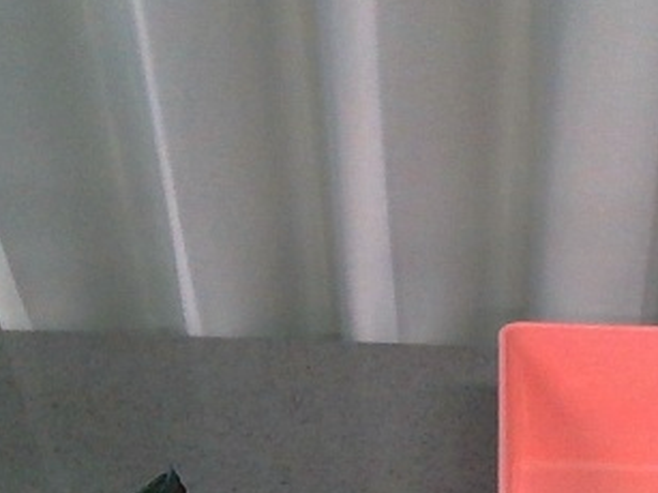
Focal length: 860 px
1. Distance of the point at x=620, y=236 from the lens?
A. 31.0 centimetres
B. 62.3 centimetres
B. 62.3 centimetres
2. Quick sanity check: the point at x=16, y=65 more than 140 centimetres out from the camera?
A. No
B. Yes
A. No
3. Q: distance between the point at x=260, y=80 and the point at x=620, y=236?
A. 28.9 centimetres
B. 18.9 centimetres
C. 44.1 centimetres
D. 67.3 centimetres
A. 28.9 centimetres
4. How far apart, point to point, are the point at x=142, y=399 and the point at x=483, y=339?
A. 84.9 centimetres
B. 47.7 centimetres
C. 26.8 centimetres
C. 26.8 centimetres
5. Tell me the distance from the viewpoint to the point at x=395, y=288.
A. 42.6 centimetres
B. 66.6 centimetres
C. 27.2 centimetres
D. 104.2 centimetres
B. 66.6 centimetres
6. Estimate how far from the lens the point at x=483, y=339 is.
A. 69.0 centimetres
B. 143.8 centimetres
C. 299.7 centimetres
A. 69.0 centimetres
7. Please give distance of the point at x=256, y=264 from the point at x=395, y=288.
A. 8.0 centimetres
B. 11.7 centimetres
B. 11.7 centimetres
